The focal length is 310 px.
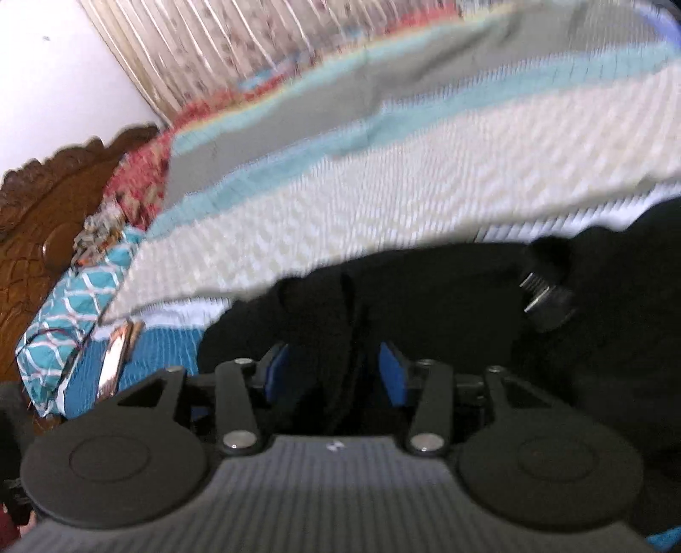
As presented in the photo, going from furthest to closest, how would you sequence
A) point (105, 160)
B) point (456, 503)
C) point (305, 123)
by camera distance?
point (105, 160) → point (305, 123) → point (456, 503)

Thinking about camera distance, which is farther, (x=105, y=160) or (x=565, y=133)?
(x=105, y=160)

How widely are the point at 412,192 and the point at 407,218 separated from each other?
0.043m

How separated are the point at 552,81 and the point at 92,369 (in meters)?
0.910

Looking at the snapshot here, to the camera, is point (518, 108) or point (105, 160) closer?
point (518, 108)

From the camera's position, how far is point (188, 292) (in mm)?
406

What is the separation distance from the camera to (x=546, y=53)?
1.078 feet

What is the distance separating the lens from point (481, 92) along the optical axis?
1.268 ft

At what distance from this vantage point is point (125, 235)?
795 millimetres

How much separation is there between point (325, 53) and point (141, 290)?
0.862 m

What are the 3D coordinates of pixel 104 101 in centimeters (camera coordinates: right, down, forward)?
(-111.2, -81.0, 105.0)

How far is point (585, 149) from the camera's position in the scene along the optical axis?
0.210 metres

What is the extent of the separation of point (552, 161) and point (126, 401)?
323 millimetres

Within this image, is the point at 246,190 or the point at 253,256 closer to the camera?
the point at 253,256

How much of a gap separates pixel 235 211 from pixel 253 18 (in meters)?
1.022

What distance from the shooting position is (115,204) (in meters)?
0.862

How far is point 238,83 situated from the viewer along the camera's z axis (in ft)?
3.982

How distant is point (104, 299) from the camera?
2.206 feet

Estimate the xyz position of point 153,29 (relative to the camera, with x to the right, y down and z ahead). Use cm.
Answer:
(-87.6, -115.1, 98.5)

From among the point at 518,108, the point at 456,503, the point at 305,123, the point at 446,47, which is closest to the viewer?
the point at 456,503

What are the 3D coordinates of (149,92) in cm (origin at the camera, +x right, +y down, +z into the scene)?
(-97.0, -92.5, 123.6)

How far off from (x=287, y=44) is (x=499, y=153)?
118.5 cm

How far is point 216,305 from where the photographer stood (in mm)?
348
